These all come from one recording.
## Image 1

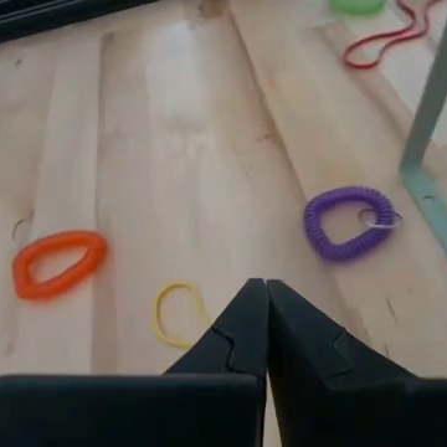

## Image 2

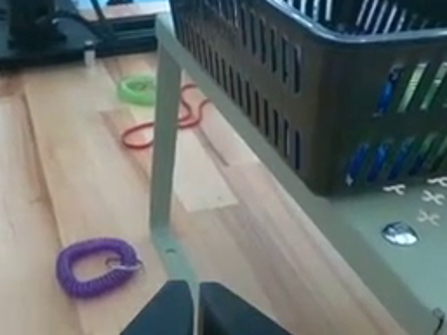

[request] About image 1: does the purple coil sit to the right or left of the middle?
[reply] right
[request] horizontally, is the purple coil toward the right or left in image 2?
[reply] left
